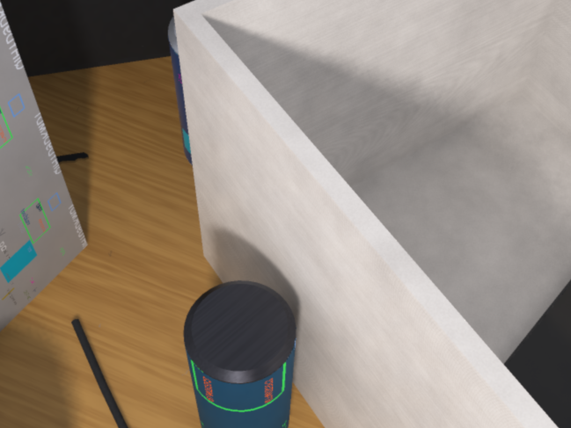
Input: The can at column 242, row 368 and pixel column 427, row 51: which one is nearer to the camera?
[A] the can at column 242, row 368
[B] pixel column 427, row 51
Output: A
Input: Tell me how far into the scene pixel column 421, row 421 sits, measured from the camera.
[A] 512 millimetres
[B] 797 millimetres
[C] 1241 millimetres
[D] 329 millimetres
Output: D
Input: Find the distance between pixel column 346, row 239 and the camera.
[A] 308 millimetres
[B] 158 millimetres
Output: A
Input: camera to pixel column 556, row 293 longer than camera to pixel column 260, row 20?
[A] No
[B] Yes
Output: B
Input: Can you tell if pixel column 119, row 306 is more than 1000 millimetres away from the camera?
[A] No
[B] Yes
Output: A
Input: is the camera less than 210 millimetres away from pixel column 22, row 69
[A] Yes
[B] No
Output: B
